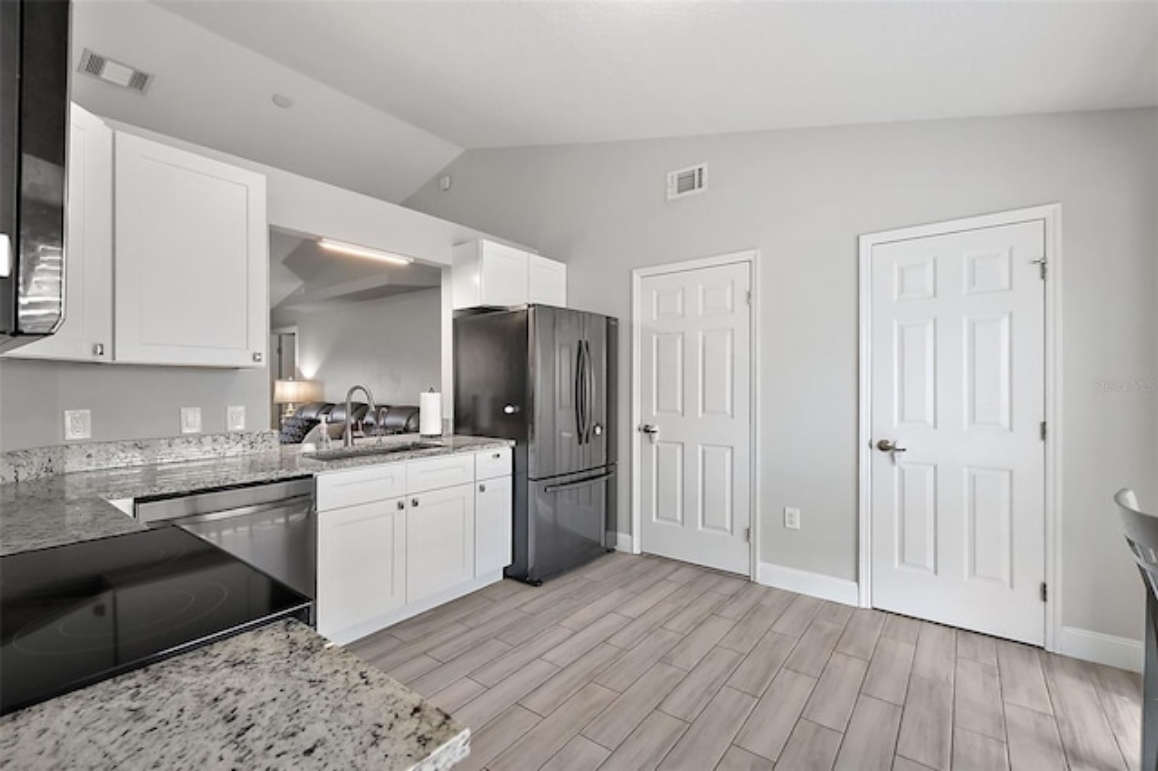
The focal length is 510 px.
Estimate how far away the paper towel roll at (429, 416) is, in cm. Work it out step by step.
Endpoints: (430, 390), (430, 437)
Actual size ≈ 31.7 cm
Size in pixels = 437 - 390 = 47 px
Distance = focal length × actual size / size in pixels = 510 × 31.7 / 47 = 344.0 cm
